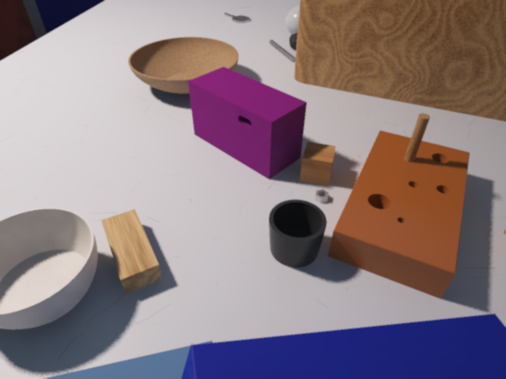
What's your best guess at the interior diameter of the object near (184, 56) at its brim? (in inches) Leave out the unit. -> 5
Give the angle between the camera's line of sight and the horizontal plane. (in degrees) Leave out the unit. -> 42
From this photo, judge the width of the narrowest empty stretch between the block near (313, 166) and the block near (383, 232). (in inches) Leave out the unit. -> 1
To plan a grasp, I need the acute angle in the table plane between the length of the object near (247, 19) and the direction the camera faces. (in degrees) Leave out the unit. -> 43
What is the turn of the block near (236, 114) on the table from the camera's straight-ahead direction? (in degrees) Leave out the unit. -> 46
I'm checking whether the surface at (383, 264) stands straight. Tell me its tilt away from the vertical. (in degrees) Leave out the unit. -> 0
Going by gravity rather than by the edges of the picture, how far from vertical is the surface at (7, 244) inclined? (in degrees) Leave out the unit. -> 18
